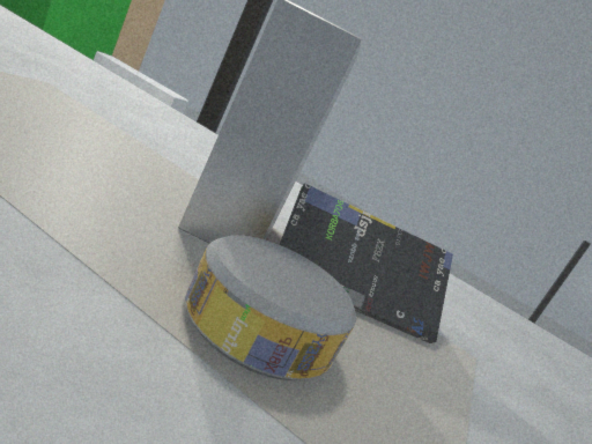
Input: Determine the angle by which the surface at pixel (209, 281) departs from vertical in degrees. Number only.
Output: 0
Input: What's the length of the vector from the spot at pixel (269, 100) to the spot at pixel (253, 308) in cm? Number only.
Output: 15
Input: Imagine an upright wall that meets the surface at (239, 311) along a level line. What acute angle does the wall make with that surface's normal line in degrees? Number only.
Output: 90
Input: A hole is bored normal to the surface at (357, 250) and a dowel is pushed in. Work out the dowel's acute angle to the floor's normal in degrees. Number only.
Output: 49
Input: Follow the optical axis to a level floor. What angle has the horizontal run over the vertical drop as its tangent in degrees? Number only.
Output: 75
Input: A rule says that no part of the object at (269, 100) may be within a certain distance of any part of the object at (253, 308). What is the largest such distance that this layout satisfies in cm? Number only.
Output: 4
